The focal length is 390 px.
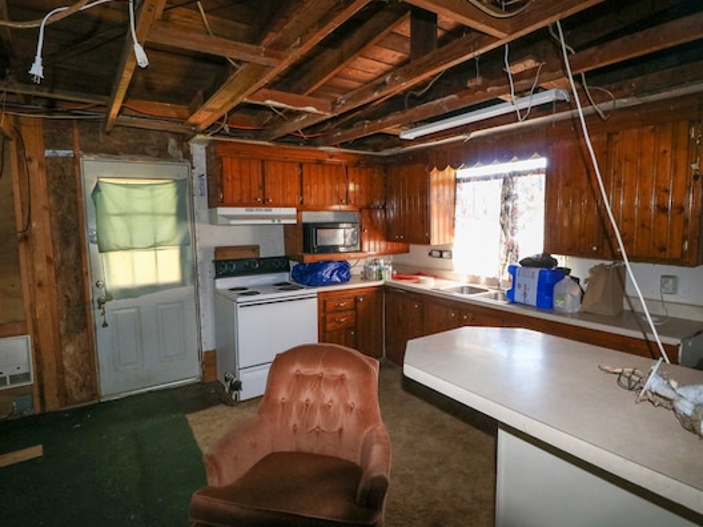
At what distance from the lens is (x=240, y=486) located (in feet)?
5.65

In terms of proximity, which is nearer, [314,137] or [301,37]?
[301,37]

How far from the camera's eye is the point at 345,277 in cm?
438

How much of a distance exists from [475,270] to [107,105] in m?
3.68

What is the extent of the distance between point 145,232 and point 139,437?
5.89ft

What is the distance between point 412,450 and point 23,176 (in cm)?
375

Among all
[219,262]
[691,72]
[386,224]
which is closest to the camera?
[691,72]

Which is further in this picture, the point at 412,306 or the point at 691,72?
the point at 412,306

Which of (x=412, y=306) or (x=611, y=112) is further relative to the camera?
(x=412, y=306)

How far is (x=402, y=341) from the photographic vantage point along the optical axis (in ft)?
14.2

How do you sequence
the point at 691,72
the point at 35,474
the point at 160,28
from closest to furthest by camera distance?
the point at 160,28 → the point at 691,72 → the point at 35,474

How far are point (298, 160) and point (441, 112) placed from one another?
198cm

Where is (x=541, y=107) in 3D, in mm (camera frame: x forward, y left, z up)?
(2779, -1355, 1118)

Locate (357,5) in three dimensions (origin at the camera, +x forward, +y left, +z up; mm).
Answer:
(1375, -21, 913)

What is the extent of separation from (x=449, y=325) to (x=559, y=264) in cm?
112

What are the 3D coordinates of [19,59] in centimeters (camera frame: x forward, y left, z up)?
(224, 192, 118)

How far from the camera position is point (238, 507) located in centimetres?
152

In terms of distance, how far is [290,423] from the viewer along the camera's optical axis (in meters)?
2.07

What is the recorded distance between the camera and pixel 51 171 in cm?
330

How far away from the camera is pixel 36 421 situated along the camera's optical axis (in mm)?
3237

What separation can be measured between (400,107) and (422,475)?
2735 millimetres

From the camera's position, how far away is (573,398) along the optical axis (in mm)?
1419

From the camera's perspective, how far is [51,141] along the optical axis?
3271 mm
